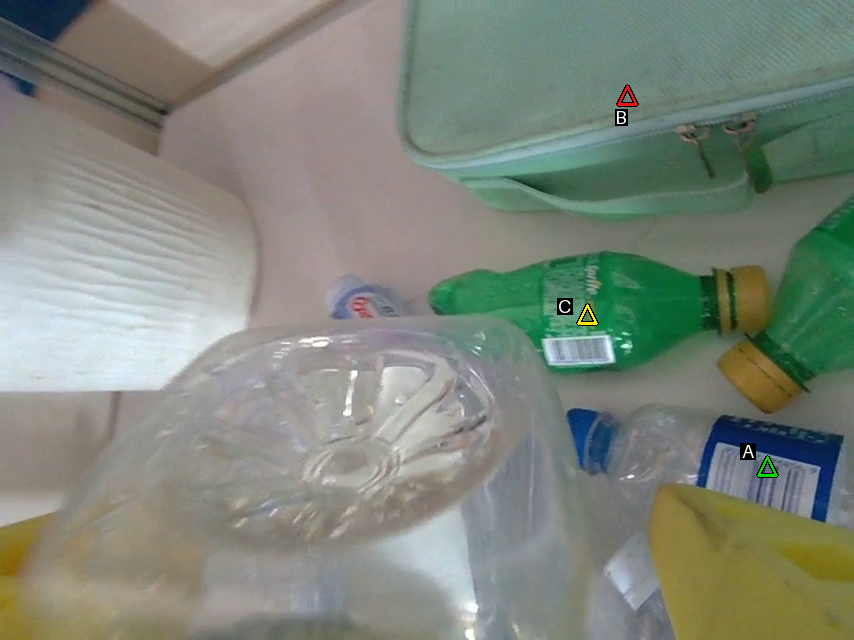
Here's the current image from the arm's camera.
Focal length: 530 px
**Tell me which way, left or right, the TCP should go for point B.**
right

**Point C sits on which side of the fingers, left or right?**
right

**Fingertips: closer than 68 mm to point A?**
no

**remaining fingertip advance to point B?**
165 mm

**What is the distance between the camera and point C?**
241 mm

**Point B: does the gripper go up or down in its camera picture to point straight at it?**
up

